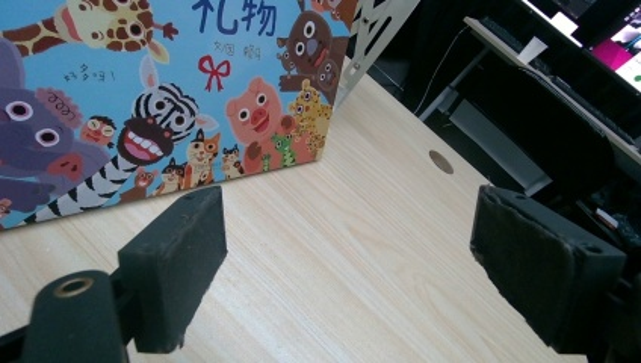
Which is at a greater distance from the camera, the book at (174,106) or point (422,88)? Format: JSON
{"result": "point (422,88)"}
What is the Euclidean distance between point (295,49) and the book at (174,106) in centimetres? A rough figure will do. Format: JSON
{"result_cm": 10}
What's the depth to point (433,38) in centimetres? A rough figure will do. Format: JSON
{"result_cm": 202}
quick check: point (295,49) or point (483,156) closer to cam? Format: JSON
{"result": "point (295,49)"}
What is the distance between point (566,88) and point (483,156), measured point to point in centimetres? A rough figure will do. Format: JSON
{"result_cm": 53}
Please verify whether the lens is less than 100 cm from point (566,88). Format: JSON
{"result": false}
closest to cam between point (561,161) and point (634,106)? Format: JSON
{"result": "point (561,161)"}
